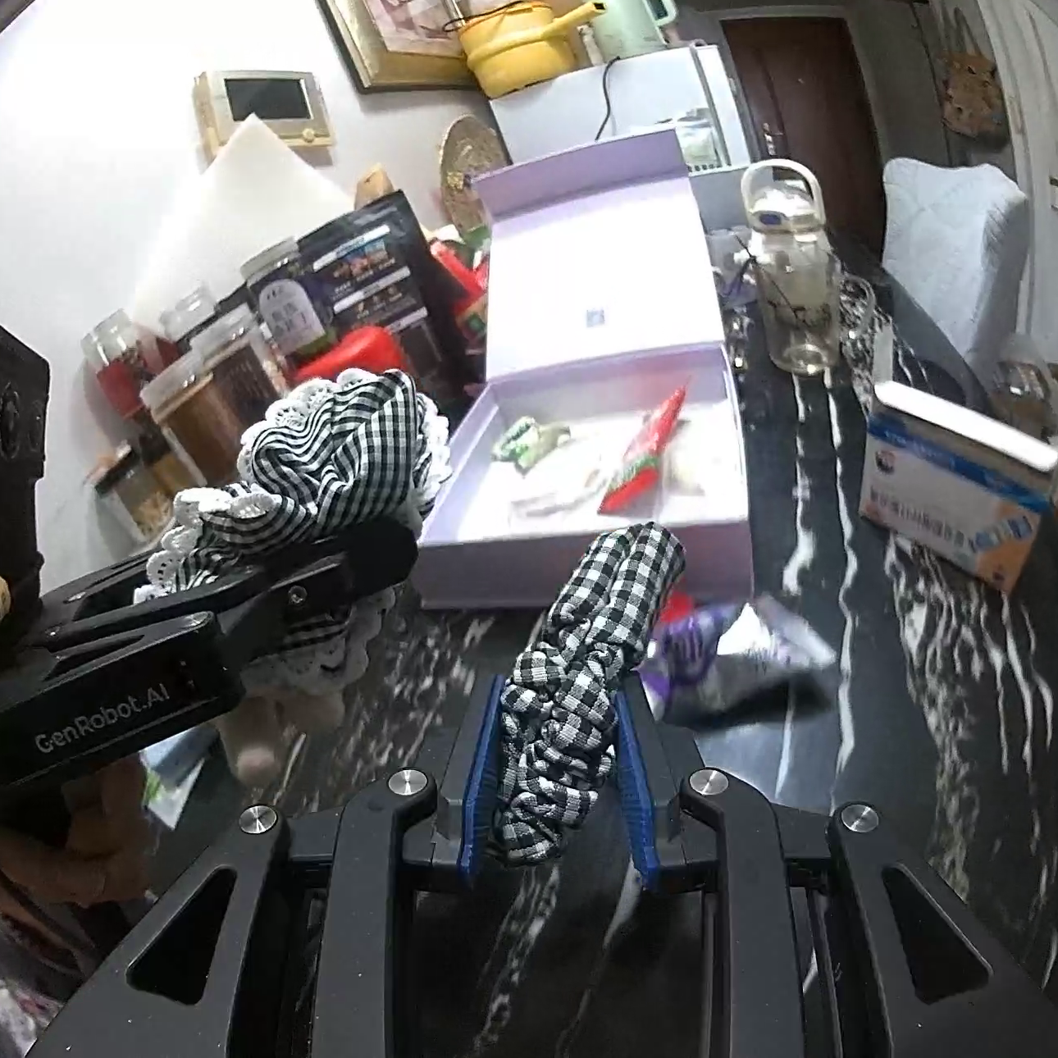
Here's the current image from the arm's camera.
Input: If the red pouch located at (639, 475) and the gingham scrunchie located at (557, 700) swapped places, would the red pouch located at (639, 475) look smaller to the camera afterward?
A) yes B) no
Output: B
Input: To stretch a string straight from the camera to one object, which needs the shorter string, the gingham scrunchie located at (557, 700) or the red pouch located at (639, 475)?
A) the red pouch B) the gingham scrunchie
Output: B
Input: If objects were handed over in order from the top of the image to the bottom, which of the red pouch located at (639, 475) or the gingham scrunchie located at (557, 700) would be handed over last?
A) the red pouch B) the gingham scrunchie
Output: B
